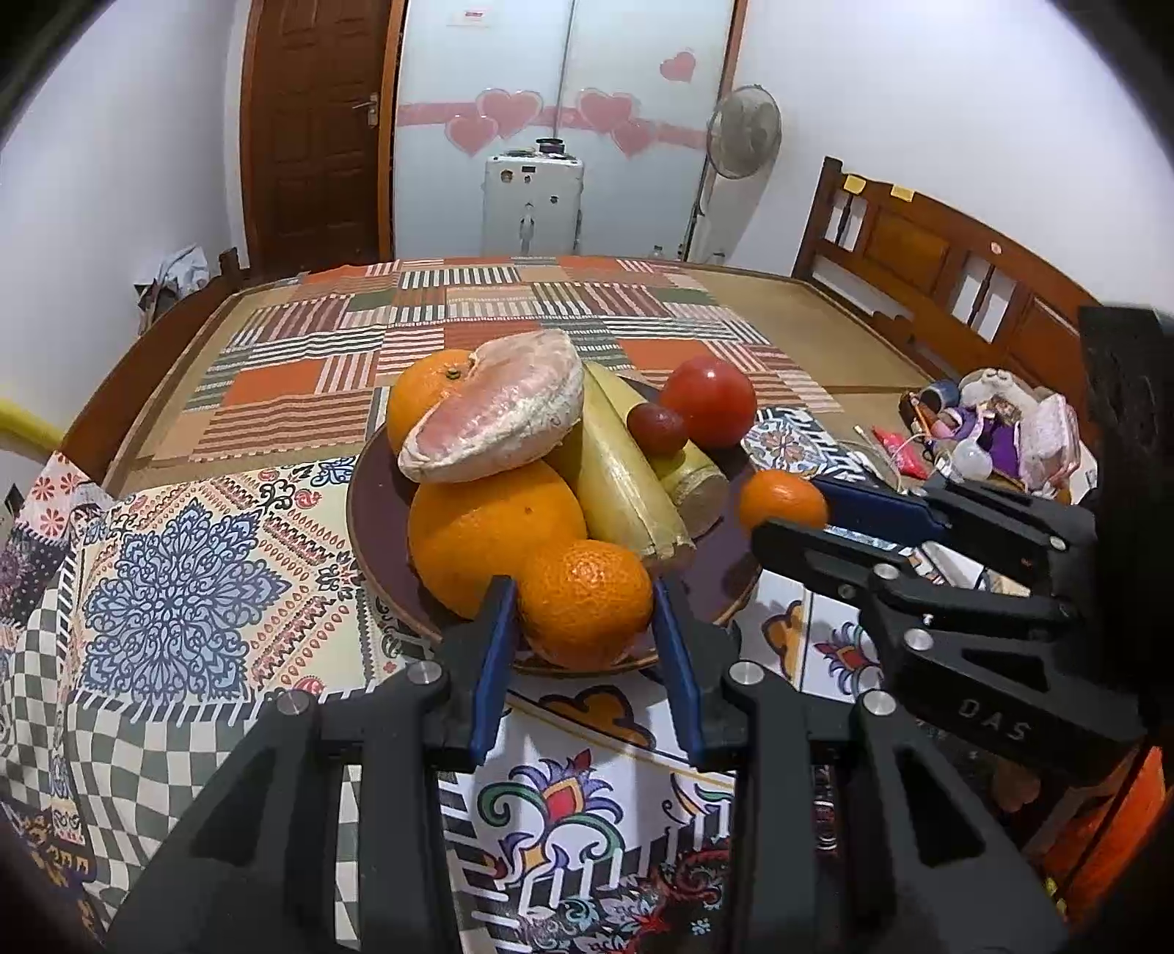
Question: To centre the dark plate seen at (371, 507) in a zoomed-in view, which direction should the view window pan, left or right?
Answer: left

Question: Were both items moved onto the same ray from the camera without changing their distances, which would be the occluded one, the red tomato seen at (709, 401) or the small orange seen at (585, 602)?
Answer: the red tomato

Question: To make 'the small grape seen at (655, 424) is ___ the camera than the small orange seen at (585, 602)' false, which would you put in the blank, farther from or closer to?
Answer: closer to

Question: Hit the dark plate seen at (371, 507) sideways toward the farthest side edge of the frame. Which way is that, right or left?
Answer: right

